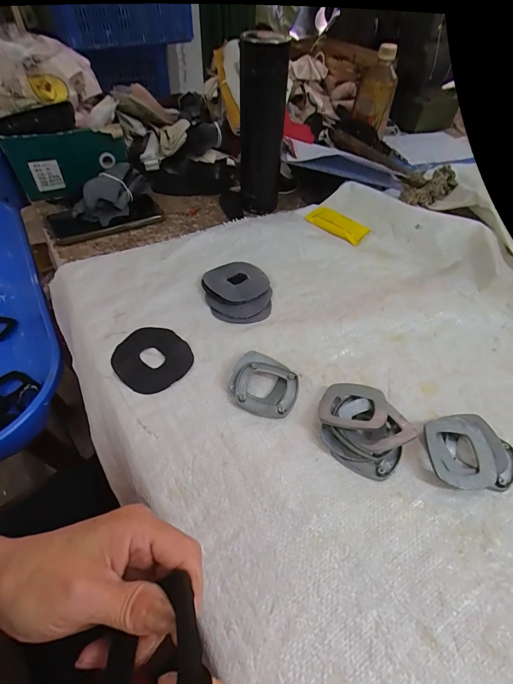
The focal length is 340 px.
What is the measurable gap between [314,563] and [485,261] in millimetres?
468

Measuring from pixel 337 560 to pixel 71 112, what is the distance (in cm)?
69.7

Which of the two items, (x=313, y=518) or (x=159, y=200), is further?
(x=159, y=200)

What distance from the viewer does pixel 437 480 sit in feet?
1.001

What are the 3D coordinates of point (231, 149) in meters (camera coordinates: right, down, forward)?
(-0.050, -0.381, 0.672)

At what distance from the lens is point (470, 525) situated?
0.283m

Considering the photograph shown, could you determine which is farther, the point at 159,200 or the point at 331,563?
the point at 159,200

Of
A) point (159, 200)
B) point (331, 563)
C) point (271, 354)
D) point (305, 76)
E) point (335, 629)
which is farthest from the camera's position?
point (305, 76)

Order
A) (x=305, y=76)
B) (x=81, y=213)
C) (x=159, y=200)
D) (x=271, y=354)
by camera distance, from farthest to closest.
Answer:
1. (x=305, y=76)
2. (x=159, y=200)
3. (x=81, y=213)
4. (x=271, y=354)

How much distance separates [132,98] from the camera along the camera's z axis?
64.9 centimetres

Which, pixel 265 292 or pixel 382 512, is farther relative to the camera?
pixel 265 292

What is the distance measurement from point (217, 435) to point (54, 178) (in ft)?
1.658

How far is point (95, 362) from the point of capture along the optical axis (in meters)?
0.362

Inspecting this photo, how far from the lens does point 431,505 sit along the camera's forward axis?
29.1 centimetres

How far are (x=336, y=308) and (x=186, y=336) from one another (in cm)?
19.3

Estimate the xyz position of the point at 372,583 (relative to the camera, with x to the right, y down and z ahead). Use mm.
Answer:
(86, 180, 253)

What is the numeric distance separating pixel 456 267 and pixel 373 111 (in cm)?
40.6

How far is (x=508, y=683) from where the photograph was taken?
8.68 inches

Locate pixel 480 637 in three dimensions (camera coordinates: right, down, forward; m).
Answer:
(0.155, 0.205, 0.235)

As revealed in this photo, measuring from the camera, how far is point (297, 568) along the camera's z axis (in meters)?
0.256

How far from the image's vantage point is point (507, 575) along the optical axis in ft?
0.859

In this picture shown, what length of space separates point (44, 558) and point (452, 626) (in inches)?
10.65

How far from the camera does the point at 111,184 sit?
0.530 metres
